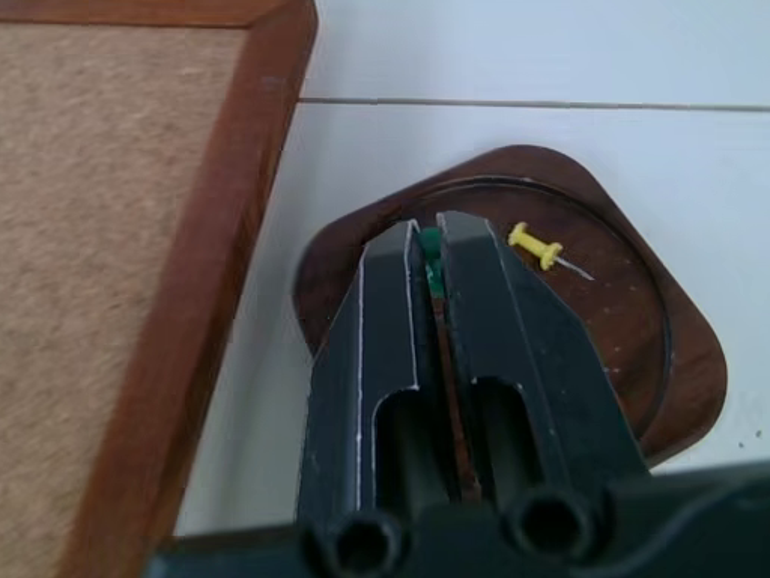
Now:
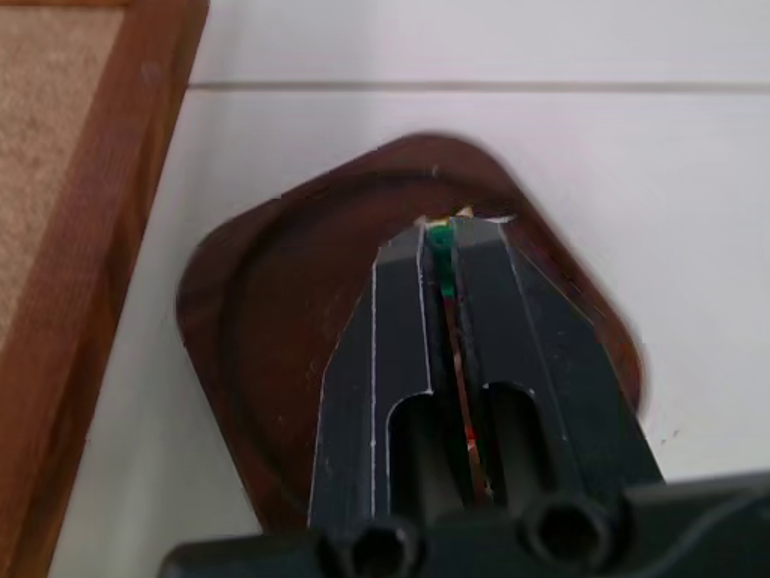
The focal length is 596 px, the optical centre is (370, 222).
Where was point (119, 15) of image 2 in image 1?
[243, 35]
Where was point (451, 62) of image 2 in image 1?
[543, 81]
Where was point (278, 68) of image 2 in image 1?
[385, 84]
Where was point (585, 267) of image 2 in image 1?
[671, 273]
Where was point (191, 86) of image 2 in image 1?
[304, 98]
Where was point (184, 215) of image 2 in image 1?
[302, 212]
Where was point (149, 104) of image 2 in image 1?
[273, 113]
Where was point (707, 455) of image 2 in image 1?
out of view
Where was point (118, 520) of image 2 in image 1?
[247, 472]
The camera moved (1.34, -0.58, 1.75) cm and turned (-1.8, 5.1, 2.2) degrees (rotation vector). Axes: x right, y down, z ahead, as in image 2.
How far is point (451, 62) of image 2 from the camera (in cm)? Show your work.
Same point in image 1: (543, 81)
Lens distortion: small
Corrected for the turn = (543, 81) rotated by (1.8, -5.1, -2.2) degrees = (482, 59)
Shift in x = 482 - 451 = 31 px
Pixels from centre = 482 - 370 = 112 px
Depth = (focal length * move right - pixels from centre * move ahead) / shift = (596 * 1.34 - 112 * 1.75) / 31 = (798.64 - 196) / 31 = 602.64 / 31 = 19.4 cm
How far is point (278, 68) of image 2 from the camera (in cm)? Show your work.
Same point in image 1: (385, 84)
Lens distortion: small
Corrected for the turn = (385, 84) rotated by (1.8, -5.1, -2.2) degrees = (326, 64)
Shift in x = 326 - 278 = 48 px
Pixels from centre = 326 - 370 = -44 px
Depth = (focal length * move right - pixels from centre * move ahead) / shift = (596 * 1.34 - (-44) * 1.75) / 48 = (798.64 - (-77)) / 48 = 875.64 / 48 = 18.2 cm
